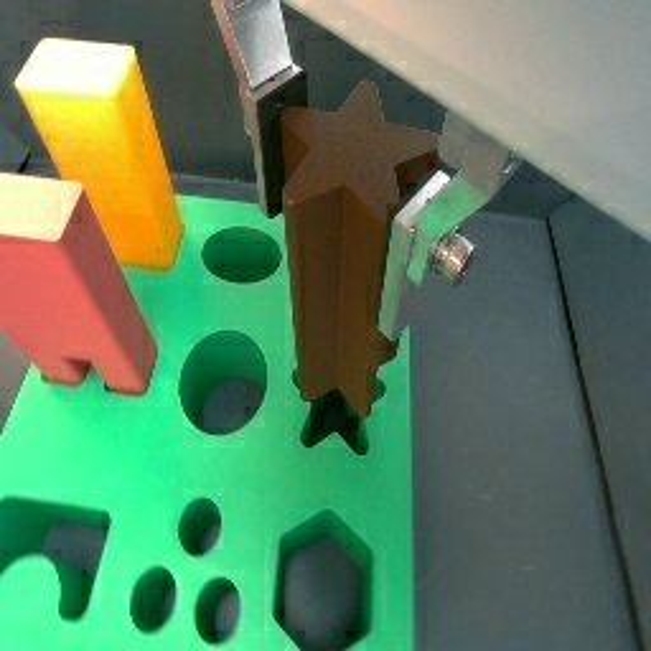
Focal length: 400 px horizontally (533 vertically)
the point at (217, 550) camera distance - 0.199m
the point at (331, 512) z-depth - 0.211m
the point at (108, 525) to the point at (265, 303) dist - 0.134m
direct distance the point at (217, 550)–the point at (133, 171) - 0.158m
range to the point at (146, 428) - 0.224m
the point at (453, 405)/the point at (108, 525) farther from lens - the point at (453, 405)
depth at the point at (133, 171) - 0.216m
